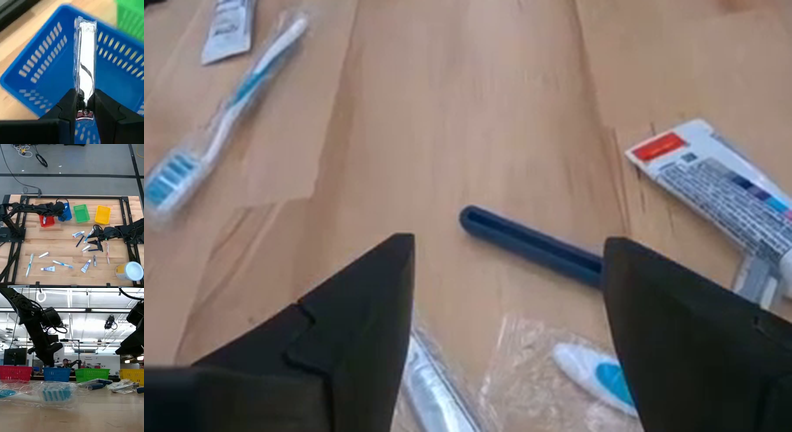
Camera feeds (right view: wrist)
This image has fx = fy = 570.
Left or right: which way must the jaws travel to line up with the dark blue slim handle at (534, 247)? Hmm, right.
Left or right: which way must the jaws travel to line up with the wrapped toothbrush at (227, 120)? Hmm, left.
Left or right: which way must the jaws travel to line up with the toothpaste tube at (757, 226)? Hmm, right.
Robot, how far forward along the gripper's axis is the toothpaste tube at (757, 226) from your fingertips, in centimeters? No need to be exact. 7 centimeters.
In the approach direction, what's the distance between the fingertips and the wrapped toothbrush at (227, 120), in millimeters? The wrapped toothbrush at (227, 120): 207 millimeters.
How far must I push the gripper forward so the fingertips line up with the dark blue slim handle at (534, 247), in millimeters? It's 94 millimeters.
